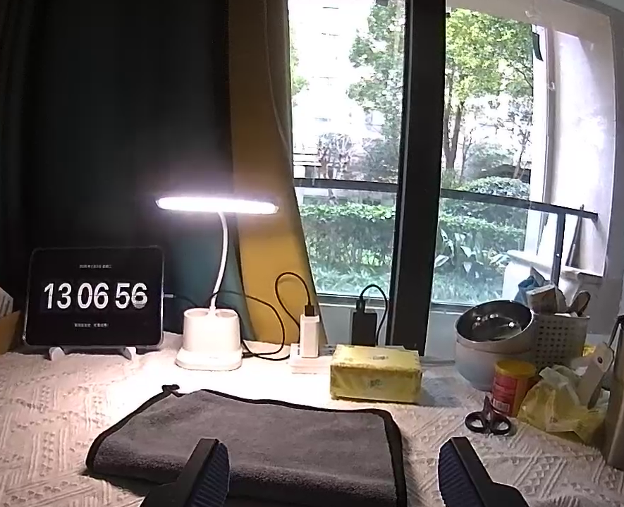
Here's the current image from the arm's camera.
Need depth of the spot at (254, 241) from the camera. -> 70.0 cm
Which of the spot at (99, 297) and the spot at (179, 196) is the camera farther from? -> The spot at (99, 297)
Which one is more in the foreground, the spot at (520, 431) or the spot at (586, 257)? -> The spot at (520, 431)
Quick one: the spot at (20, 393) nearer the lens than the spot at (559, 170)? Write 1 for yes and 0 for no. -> 1
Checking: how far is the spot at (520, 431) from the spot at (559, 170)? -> 262.7 cm
